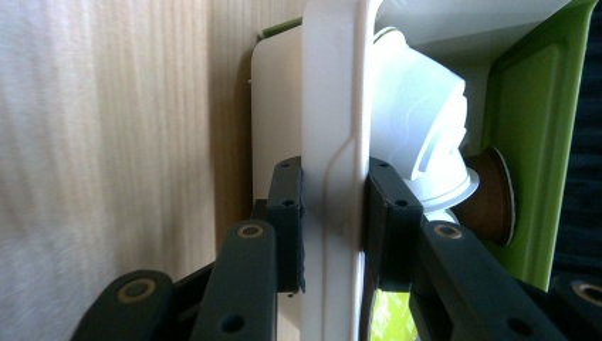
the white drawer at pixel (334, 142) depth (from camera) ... 0.084 metres.
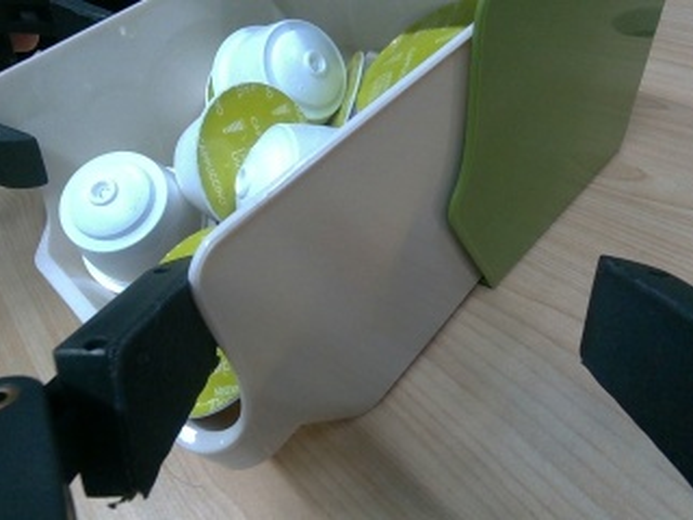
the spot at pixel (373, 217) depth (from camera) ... 0.110 metres.
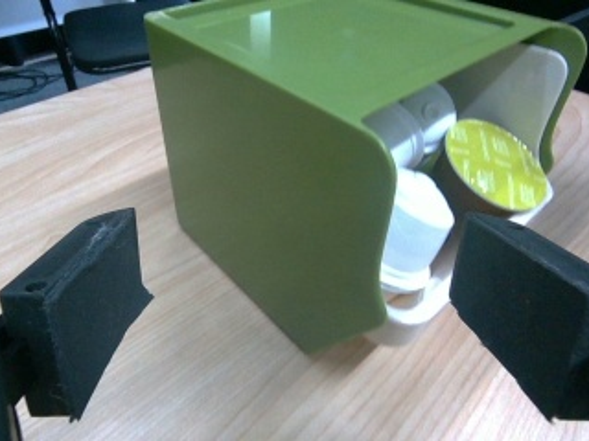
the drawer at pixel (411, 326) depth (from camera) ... 0.148 metres.
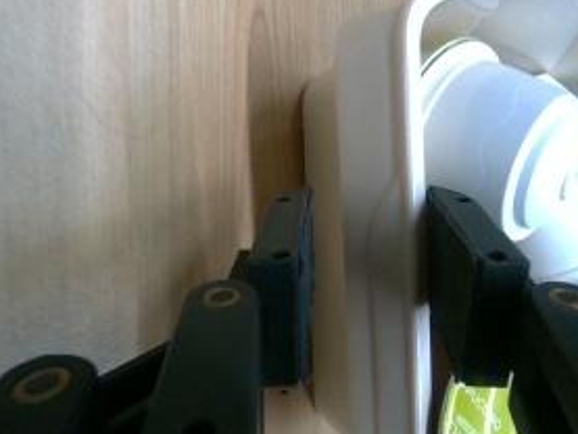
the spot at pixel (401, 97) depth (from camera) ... 0.085 metres.
